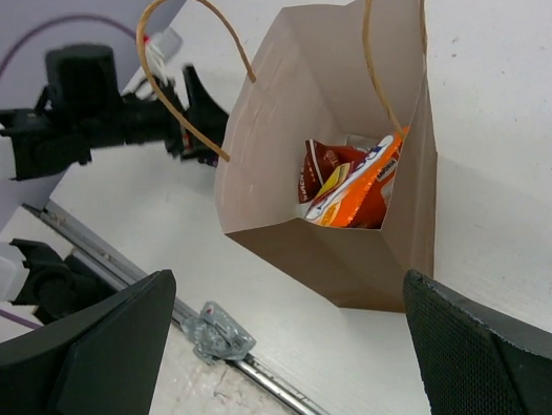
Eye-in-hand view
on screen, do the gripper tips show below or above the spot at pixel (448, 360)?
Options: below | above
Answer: above
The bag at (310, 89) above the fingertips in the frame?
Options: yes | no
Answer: yes
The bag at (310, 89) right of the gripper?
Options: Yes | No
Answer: Yes
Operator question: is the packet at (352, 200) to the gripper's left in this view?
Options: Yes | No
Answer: No
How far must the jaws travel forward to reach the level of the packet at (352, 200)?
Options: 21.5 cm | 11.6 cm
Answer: 11.6 cm
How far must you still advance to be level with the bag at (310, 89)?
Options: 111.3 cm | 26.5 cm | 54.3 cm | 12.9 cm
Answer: 26.5 cm
